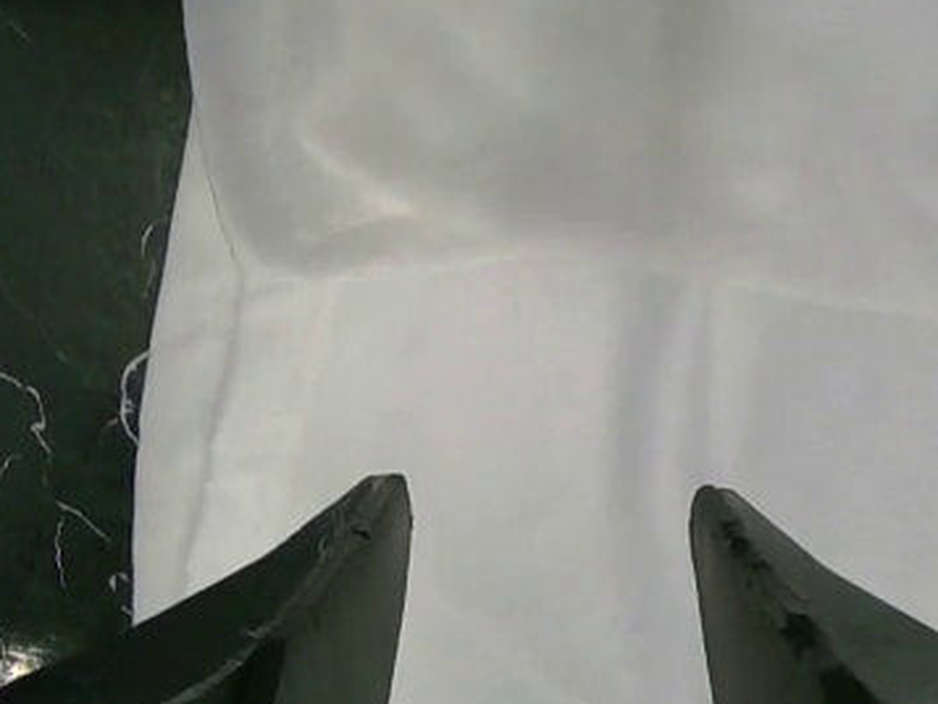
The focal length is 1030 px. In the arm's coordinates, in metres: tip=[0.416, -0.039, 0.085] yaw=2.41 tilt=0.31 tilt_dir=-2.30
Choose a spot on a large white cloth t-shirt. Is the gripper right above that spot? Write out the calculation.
Large white cloth t-shirt: pixel (865, 130)
Going straight down, the gripper lands at: (556, 286)
Error right in the image ≈ 0.057 m
Error up in the image ≈ 0.035 m
Image right, in the arm's axes = (cos(yaw), sin(yaw)) = (cos(2.41), sin(2.41)) = (-0.744, 0.668)
Image up, in the arm's axes = (-sin(yaw), cos(yaw)) = (-0.668, -0.744)
Move = error right · image right + error up · image up = 0.057 · (-0.744, 0.668) + 0.035 · (-0.668, -0.744) = (-0.066, 0.012) m
Target = tip + move = (0.416, -0.039) + (-0.066, 0.012) = (0.350, -0.027) m
Length of the move = √((-0.066)² + 0.012²) = 0.067 m
Lined up (within 0.02 m)? 0.067 ≥ 0.02, so no
